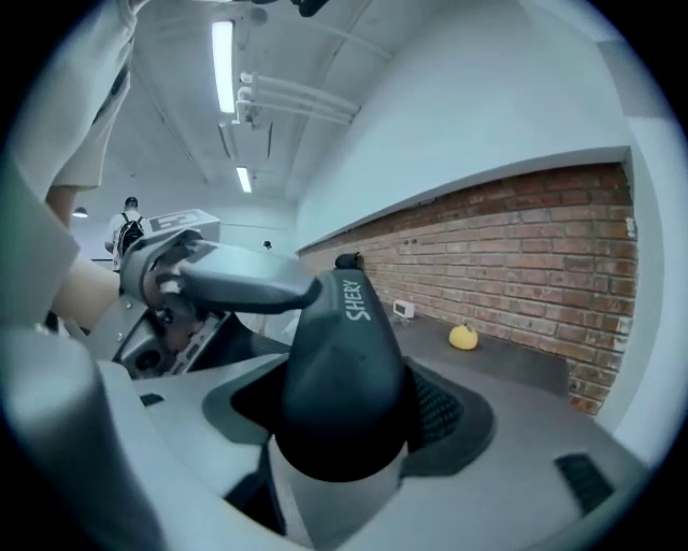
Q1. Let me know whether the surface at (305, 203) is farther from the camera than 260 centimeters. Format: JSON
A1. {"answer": true}

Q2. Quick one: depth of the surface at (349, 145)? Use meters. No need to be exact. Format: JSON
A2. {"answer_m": 1.52}

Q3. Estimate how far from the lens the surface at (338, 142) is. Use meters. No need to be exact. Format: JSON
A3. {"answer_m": 1.86}

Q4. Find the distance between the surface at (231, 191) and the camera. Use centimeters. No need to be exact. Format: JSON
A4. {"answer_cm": 388}

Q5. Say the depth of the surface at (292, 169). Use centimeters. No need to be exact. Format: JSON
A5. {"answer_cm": 309}

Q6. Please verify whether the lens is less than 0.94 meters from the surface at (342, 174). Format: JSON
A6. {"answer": false}

